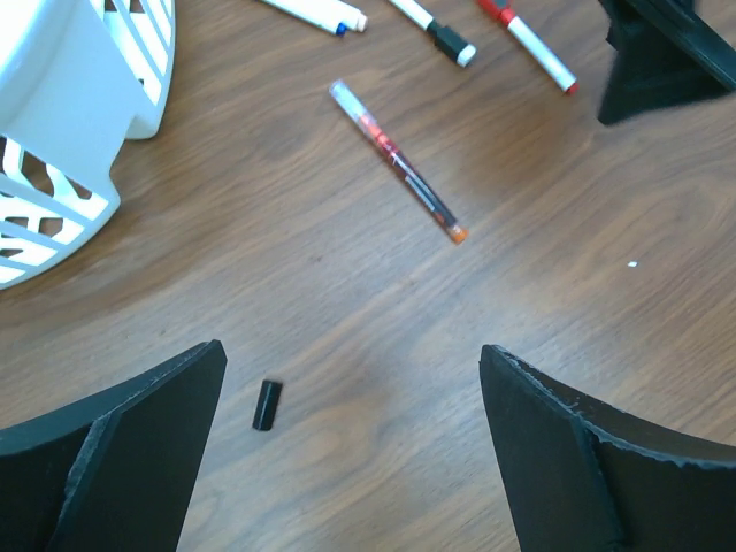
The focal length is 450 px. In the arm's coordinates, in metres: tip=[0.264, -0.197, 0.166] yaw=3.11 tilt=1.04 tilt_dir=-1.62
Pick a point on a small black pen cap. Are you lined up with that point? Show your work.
Small black pen cap: at (267, 405)
Spot straight below the gripper: (351, 361)
Error right in the picture ≈ -0.053 m
Error up in the picture ≈ -0.028 m
Picture right, in the arm's axes = (cos(yaw), sin(yaw)) = (cos(3.11), sin(3.11)) = (-1.000, 0.032)
Picture up, in the arm's axes = (-sin(yaw), cos(yaw)) = (-0.032, -1.000)
Move = error right * picture right + error up * picture up = -0.053 * (-1.000, 0.032) + (-0.028) * (-0.032, -1.000) = (0.054, 0.026) m
Goal = tip + move = (0.264, -0.197) + (0.054, 0.026) = (0.318, -0.171) m
Distance to move = sqrt(0.054^2 + 0.026^2) = 0.060 m
Lined up (within 0.02 m)? 0.060 >= 0.02, so no
